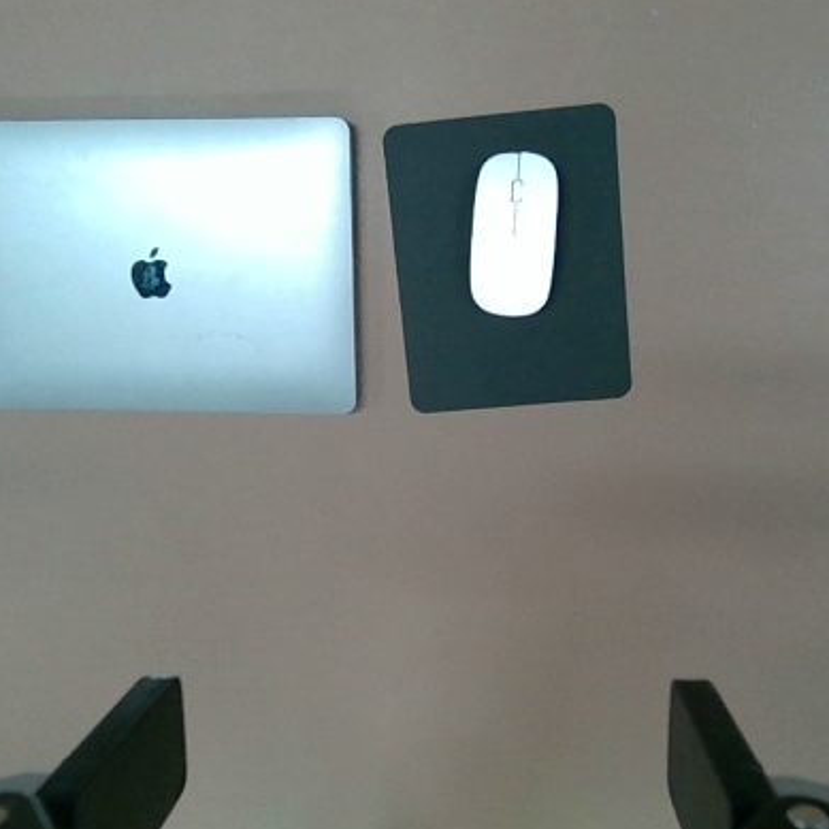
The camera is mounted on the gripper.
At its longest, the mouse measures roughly 11.4 cm.
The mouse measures 5.9 cm across.
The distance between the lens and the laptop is 60.5 cm.
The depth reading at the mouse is 58.3 cm.
